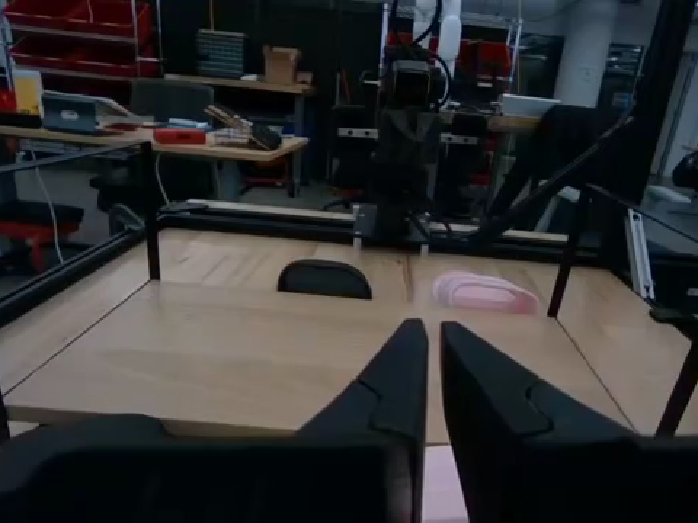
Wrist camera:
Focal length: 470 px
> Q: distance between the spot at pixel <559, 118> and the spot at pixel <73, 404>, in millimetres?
2150 millimetres
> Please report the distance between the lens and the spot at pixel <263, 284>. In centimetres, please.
62.3 centimetres
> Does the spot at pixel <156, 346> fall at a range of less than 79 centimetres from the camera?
yes
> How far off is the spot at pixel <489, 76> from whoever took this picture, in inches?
111.9 inches
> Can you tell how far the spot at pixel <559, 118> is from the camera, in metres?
2.005 metres
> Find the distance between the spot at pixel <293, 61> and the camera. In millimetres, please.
3732 millimetres
